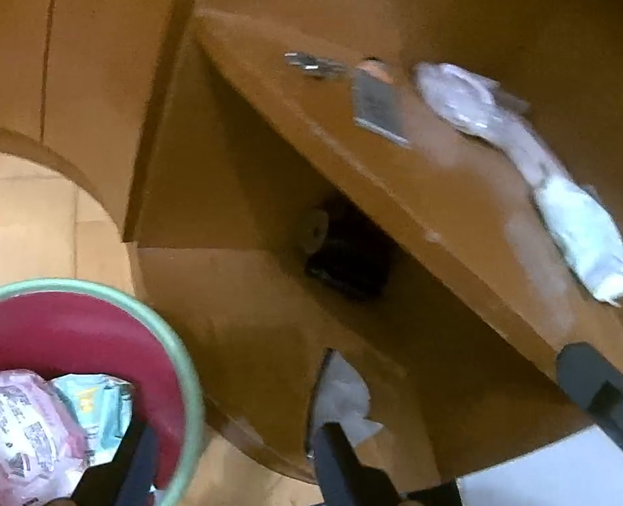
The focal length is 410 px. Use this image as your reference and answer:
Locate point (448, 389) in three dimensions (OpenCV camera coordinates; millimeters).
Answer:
(200, 182, 535)

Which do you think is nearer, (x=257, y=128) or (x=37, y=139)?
(x=257, y=128)

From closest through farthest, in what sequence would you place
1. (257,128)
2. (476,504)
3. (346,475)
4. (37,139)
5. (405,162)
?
(346,475), (405,162), (257,128), (476,504), (37,139)

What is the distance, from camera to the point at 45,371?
0.367 metres

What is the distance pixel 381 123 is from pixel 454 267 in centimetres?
11.3

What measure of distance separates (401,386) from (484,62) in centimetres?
46.7

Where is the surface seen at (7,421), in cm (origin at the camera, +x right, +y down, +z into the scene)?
(-26.9, 14.4, 26.9)

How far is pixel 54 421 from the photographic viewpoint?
30.2 cm

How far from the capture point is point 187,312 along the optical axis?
19.71 inches

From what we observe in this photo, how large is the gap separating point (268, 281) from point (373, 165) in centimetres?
38.5

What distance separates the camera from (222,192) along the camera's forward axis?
494mm

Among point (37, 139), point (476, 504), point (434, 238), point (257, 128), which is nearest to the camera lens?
point (434, 238)

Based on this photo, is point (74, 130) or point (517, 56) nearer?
point (517, 56)

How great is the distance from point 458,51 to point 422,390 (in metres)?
0.465

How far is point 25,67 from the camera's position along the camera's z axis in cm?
47.6

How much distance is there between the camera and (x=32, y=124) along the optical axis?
558 mm

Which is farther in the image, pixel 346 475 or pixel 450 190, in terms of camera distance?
pixel 450 190

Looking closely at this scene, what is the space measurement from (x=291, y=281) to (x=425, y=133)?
35.5 centimetres

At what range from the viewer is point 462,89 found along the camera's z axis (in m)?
0.342

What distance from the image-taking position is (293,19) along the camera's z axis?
0.338 meters

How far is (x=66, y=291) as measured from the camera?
1.018 ft

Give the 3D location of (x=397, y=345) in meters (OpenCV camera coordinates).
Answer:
(0.138, 0.139, 0.623)

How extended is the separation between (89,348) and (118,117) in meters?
0.275
